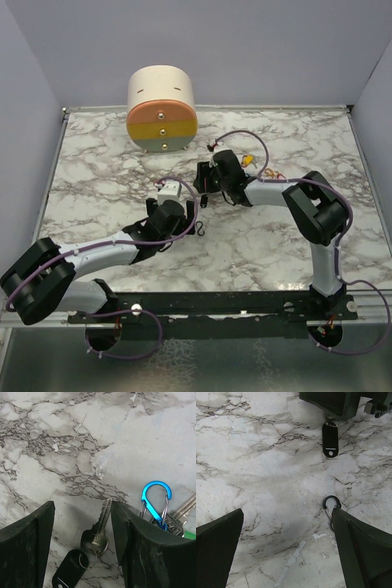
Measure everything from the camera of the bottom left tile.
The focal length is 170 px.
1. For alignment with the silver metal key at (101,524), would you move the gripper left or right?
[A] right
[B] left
A
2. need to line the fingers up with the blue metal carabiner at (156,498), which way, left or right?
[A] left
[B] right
B
